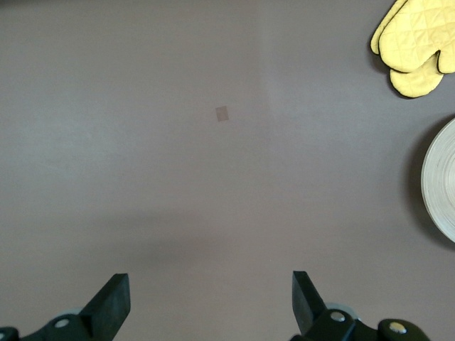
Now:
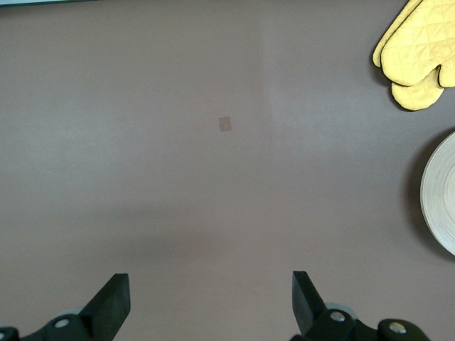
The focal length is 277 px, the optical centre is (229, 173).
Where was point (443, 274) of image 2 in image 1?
[445, 264]
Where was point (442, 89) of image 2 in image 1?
[442, 75]
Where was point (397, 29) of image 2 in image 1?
[395, 15]
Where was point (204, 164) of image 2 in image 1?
[201, 154]
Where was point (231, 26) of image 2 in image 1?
[227, 15]
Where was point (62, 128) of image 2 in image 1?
[57, 120]
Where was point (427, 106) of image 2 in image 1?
[427, 93]
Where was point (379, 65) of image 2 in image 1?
[377, 52]
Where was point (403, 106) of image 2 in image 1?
[402, 94]
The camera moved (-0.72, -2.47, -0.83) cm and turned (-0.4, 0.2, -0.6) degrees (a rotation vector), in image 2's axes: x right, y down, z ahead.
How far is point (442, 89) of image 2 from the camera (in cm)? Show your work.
Same point in image 1: (442, 75)
Lens distortion: small
With the camera's turn undone = (442, 75) rotated by (0.4, -0.2, 0.6) degrees = (442, 75)
Shift in y = 75 - 89 = -14 px
Pixels from centre = 75 - 173 = -98 px
Depth = (focal length × move down - pixels from centre × move ahead) / shift = (277 × (-2.47) - (-98) × (-0.83)) / (-14) = (-684.19 - 81.34) / (-14) = -765.53 / (-14) = 54.7 cm
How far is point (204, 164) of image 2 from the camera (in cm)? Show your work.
Same point in image 1: (201, 154)
Lens distortion: small
With the camera's turn undone = (201, 154) rotated by (0.4, -0.2, 0.6) degrees = (200, 152)
Shift in y = 152 - 164 = -12 px
Pixels from centre = 152 - 173 = -21 px
Depth = (focal length × move down - pixels from centre × move ahead) / shift = (277 × (-2.47) - (-21) × (-0.83)) / (-12) = (-684.19 - 17.43) / (-12) = -701.62 / (-12) = 58.5 cm
